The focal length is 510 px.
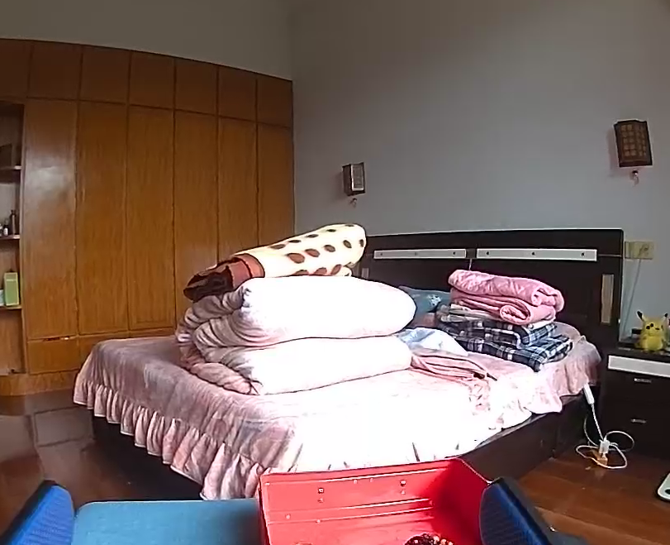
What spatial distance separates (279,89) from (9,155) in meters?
2.35

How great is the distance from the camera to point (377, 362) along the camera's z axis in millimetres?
1586

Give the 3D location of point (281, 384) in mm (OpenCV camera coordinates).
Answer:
(-143, 303, 1344)

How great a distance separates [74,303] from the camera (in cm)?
317.0

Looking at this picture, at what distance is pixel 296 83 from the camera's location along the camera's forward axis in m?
4.38

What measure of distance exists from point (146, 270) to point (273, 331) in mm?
2497

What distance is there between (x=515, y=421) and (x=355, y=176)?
2515 mm

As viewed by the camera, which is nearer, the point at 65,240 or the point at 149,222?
the point at 65,240

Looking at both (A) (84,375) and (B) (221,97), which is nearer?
(A) (84,375)

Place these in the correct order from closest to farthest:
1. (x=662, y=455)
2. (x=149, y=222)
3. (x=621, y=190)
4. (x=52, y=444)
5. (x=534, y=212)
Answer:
(x=662, y=455)
(x=52, y=444)
(x=621, y=190)
(x=534, y=212)
(x=149, y=222)

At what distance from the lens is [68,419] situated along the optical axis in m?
2.63

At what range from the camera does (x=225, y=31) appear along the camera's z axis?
156.69 inches

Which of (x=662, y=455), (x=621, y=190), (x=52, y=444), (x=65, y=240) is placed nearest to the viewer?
(x=662, y=455)

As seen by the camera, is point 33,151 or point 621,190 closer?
point 621,190

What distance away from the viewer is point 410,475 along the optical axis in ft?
1.88

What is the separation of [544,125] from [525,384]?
5.490 ft

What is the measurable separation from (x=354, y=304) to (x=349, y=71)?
293.4 centimetres

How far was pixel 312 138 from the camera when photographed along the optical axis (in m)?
4.24

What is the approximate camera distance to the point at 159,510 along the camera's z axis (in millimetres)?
551

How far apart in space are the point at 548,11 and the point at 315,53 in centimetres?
217.1

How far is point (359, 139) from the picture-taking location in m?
3.82

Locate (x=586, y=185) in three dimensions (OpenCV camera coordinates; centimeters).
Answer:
(138.7, -50.8, 253.9)

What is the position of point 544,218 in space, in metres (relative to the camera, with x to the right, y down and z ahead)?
(1.195, -0.329, 2.729)
